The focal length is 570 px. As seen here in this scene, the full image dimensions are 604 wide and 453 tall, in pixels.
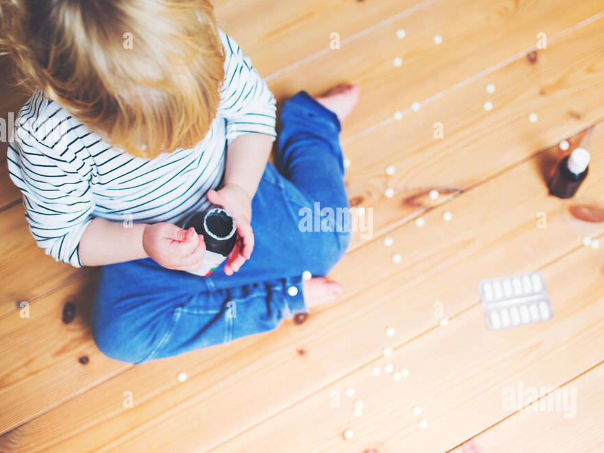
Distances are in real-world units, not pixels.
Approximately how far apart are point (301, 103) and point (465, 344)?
21.9 inches

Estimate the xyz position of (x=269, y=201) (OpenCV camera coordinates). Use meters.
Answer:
(-0.06, -0.04, 1.03)

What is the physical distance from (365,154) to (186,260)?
472 millimetres

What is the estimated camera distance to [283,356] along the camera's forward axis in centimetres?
108

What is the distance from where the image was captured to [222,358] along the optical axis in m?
1.08

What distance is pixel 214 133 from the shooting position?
3.03 ft

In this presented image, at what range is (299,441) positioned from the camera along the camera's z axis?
40.6 inches

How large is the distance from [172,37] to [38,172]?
29 cm

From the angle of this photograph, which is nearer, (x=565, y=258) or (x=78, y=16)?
(x=78, y=16)

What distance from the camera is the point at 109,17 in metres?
0.61

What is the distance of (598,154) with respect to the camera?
113 centimetres

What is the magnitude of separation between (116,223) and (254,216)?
0.23m

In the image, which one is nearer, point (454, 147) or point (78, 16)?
point (78, 16)

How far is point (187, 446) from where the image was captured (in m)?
1.05

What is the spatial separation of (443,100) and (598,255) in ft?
1.44

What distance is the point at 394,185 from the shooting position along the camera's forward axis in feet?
3.78

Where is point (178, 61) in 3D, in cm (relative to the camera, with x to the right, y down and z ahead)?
(-13, -18, 64)

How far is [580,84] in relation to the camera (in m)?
1.18

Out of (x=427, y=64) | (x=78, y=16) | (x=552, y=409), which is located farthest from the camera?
(x=427, y=64)

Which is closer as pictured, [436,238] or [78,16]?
[78,16]

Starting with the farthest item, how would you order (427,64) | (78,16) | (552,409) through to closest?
(427,64) > (552,409) > (78,16)

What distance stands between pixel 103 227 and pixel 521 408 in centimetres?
79

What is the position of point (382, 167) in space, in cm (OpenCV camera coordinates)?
(16, -12, 116)
